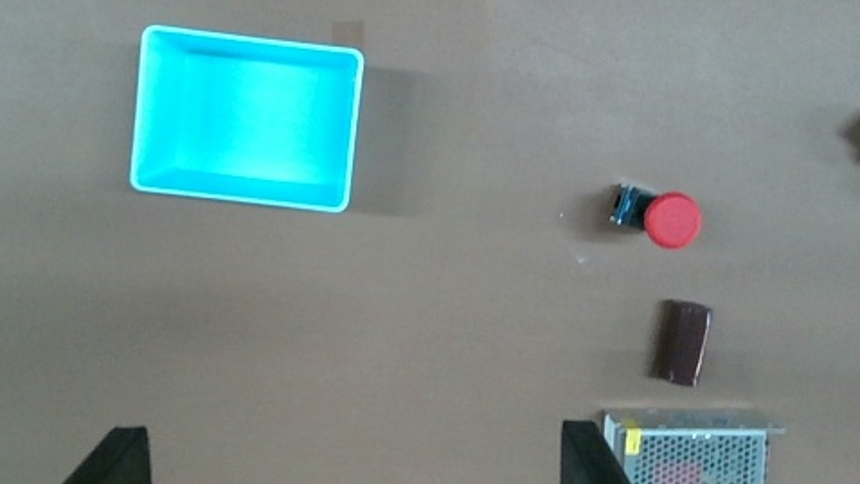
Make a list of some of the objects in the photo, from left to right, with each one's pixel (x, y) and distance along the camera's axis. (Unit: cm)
blue plastic tray: [222, 116], 52.7 cm
red emergency stop button: [673, 220], 47.3 cm

